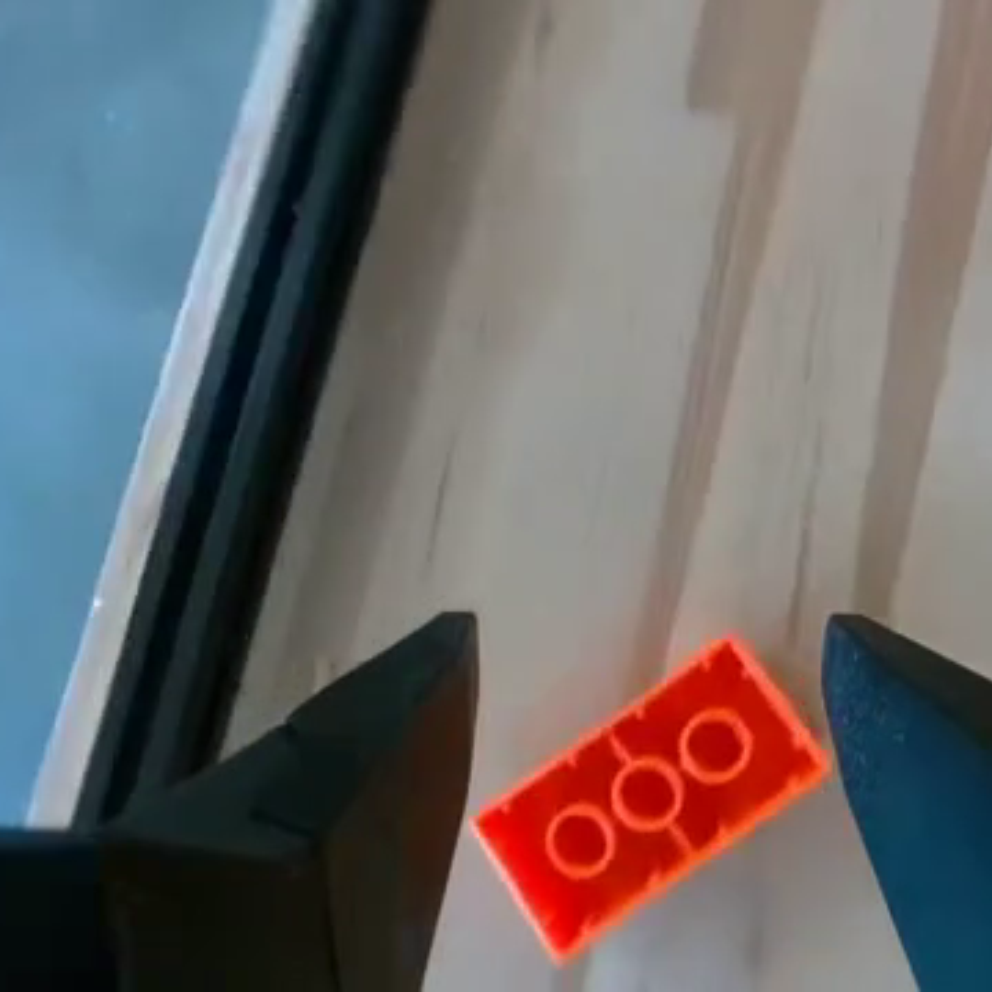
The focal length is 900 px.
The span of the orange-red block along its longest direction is 6.4 centimeters.
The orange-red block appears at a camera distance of 17.0 centimeters.
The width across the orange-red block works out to 3.0 centimeters.
